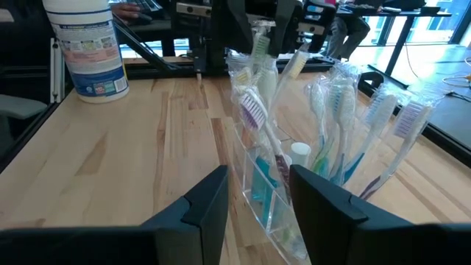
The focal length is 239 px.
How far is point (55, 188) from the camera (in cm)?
32.2
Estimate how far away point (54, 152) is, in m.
0.381
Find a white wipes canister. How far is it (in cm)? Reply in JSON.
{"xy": [87, 47], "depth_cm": 44.7}
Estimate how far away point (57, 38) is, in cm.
44.1
